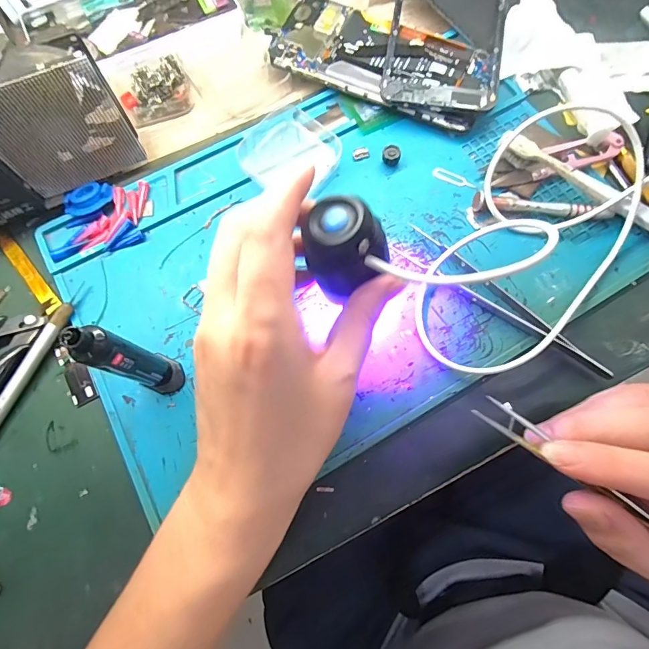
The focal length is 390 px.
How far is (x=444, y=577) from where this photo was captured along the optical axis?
0.370m

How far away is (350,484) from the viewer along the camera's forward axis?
0.753 ft

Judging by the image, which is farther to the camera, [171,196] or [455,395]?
[171,196]

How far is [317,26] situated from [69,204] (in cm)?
23.9

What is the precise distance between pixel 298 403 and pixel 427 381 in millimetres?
119

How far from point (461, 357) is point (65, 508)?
0.260 metres

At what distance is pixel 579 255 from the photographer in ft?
0.868

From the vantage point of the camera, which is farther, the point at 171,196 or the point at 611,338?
the point at 171,196

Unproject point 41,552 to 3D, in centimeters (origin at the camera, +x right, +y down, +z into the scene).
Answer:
(-16.3, 13.2, 22.3)

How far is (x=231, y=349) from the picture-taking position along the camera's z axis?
14.6 centimetres

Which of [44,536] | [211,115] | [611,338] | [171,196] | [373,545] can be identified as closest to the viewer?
[44,536]

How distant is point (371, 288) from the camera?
0.182 metres

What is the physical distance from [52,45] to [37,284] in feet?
0.487

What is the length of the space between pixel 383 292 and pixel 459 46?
0.256 meters

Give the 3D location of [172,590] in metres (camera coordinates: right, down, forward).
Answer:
(-0.062, 0.108, 0.157)

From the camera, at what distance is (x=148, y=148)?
1.005 feet

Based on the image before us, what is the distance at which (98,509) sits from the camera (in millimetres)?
231

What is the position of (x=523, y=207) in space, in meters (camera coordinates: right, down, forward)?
(0.139, -0.082, 0.270)

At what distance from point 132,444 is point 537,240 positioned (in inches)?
11.82

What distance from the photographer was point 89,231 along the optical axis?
275 mm

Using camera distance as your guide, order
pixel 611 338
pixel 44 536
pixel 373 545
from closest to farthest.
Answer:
1. pixel 44 536
2. pixel 611 338
3. pixel 373 545

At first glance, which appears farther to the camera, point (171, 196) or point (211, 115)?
point (211, 115)

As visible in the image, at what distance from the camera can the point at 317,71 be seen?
0.983 feet
